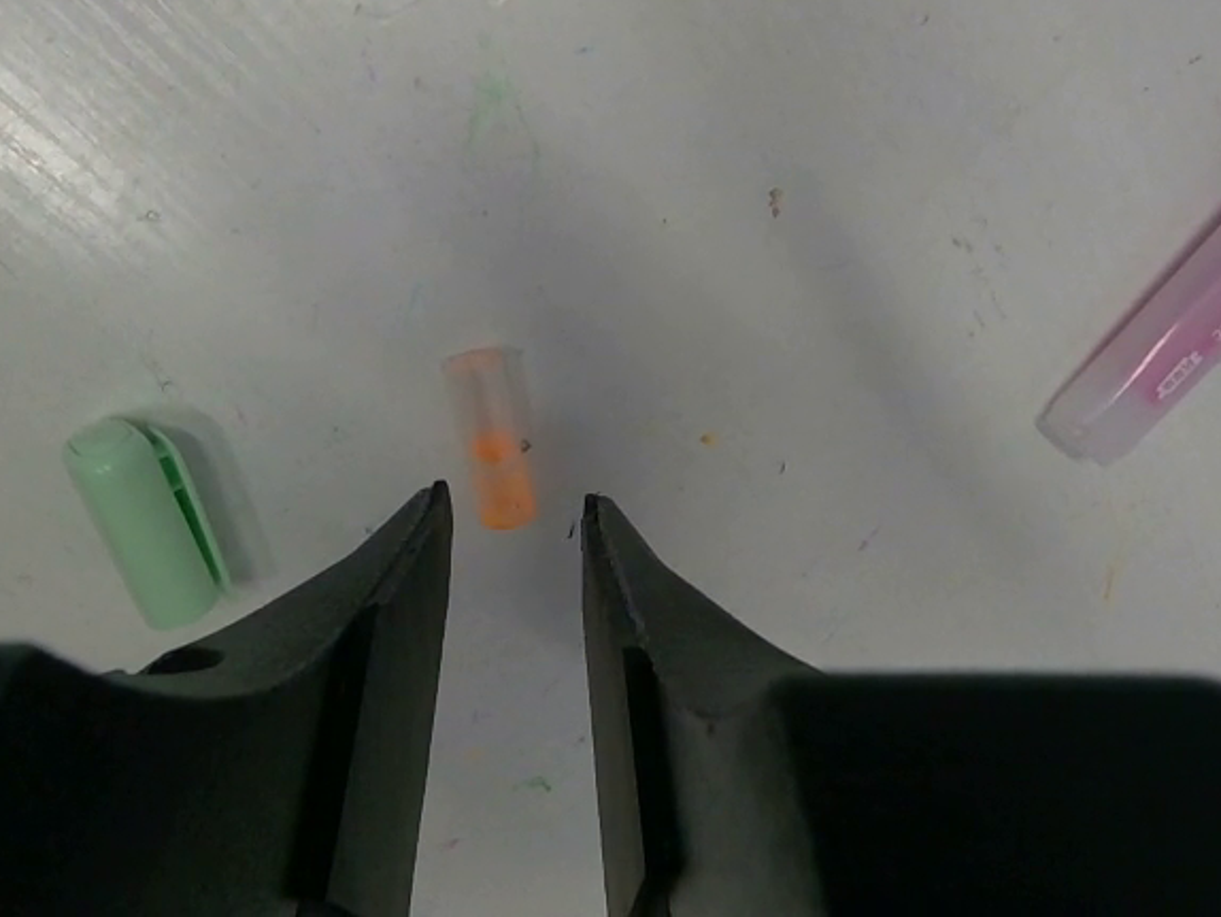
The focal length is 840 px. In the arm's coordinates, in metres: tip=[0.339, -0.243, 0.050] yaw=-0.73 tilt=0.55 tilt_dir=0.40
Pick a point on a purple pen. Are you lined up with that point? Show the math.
Purple pen: pixel (1179, 332)
Going straight down, the gripper lands at: (481, 429)
Offset right in the image ≈ 0.164 m
Offset up in the image ≈ 0.018 m
Image right, in the arm's axes = (cos(yaw), sin(yaw)) = (cos(-0.73), sin(-0.73)) = (0.745, -0.667)
Image up, in the arm's axes = (-sin(yaw), cos(yaw)) = (0.667, 0.745)
Move = offset right * image right + offset up * image up = 0.164 * (0.745, -0.667) + 0.018 * (0.667, 0.745) = (0.134, -0.096) m
Goal = tip + move = (0.339, -0.243) + (0.134, -0.096) = (0.473, -0.339) m
Length of the move = sqrt(0.134^2 + (-0.096)^2) = 0.165 m
Lined up (within 0.02 m)? 0.165 >= 0.02, so no
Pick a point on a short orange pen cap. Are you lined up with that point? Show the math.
Short orange pen cap: pixel (483, 379)
Going straight down, the gripper lands at: (481, 429)
Offset right in the image ≈ 0.001 m
Offset up in the image ≈ 0.011 m
Image right, in the arm's axes = (cos(yaw), sin(yaw)) = (cos(-0.73), sin(-0.73)) = (0.745, -0.667)
Image up, in the arm's axes = (-sin(yaw), cos(yaw)) = (0.667, 0.745)
Move = offset right * image right + offset up * image up = 0.001 * (0.745, -0.667) + 0.011 * (0.667, 0.745) = (0.008, 0.008) m
Goal = tip + move = (0.339, -0.243) + (0.008, 0.008) = (0.347, -0.235) m
Length of the move = sqrt(0.008^2 + 0.008^2) = 0.011 m
Lined up (within 0.02 m)? 0.011 < 0.02, so yes
